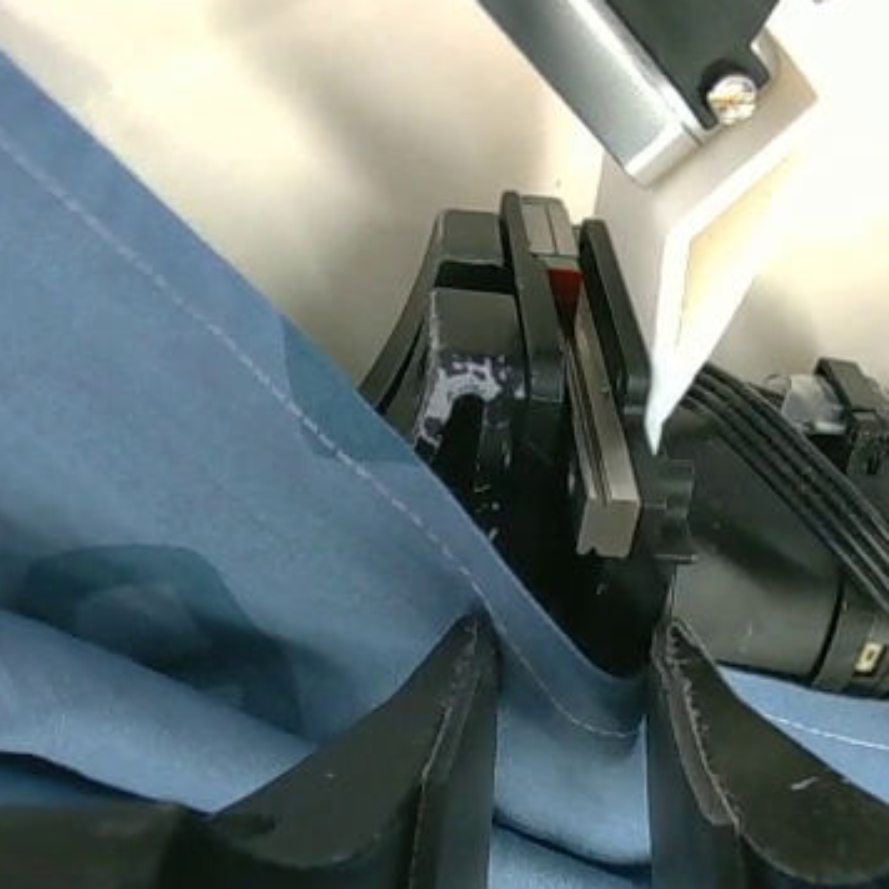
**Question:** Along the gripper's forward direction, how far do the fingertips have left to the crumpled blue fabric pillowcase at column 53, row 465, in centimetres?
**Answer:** ~2.3 centimetres.

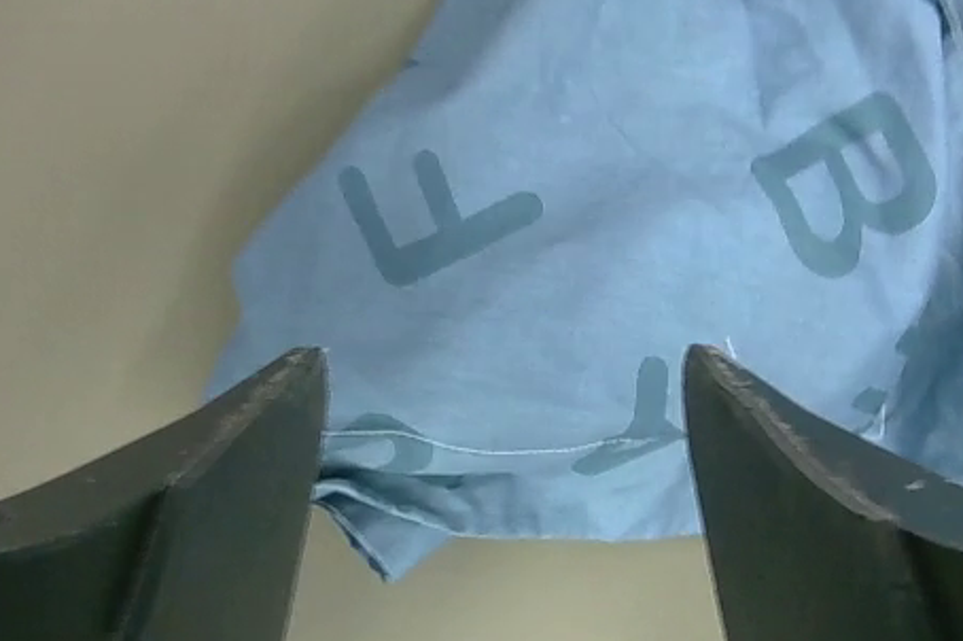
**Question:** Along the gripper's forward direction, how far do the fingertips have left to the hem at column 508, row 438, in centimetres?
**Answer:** ~3.4 centimetres.

